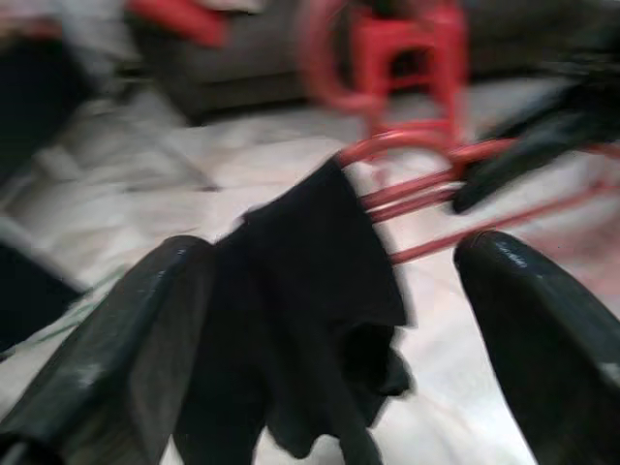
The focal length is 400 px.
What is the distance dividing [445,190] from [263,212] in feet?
0.356

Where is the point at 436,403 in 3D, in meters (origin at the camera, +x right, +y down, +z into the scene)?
(0.257, 0.356, 0.812)

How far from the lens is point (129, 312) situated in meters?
0.064

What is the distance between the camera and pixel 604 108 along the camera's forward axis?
20.9cm

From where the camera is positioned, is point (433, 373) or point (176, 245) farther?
point (433, 373)

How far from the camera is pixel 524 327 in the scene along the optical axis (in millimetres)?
73

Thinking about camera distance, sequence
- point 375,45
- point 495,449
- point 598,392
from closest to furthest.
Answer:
point 598,392, point 495,449, point 375,45

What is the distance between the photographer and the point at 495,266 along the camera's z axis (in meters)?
0.084

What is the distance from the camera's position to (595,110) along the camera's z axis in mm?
210

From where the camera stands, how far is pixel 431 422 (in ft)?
2.602

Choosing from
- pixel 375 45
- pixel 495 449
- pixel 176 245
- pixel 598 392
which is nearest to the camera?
pixel 598 392

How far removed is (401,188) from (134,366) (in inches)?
6.74

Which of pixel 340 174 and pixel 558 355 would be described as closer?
pixel 558 355

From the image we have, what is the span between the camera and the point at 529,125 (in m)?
0.221

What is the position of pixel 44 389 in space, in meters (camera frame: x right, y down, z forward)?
(-0.039, 0.023, 0.057)

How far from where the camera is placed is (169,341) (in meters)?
0.071

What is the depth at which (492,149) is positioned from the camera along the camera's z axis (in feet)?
0.696

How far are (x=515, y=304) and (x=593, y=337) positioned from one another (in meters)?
0.016

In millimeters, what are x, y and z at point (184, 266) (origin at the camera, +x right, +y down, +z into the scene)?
(-26, 7, 79)

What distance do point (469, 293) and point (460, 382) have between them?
838 millimetres

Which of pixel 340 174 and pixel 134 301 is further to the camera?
pixel 340 174

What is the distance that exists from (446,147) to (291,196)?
0.335ft
